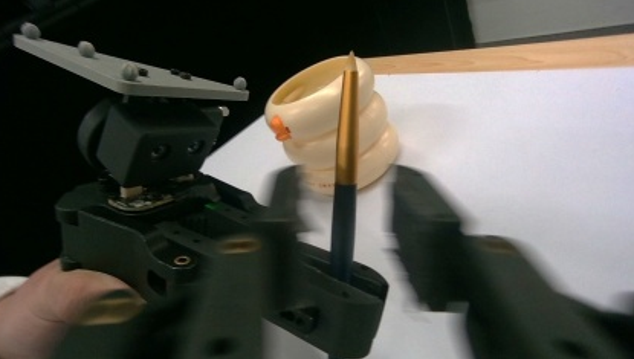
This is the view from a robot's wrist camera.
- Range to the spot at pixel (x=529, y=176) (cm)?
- Around 22.8 cm.
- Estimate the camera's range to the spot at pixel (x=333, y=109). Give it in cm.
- Around 25.5 cm.
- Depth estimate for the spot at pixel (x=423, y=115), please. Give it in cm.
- Around 35.2 cm.
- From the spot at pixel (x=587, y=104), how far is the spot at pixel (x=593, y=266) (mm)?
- Around 152 mm.
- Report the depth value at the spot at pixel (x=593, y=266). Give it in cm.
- Around 16.7 cm.
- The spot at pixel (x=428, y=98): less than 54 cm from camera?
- Yes.
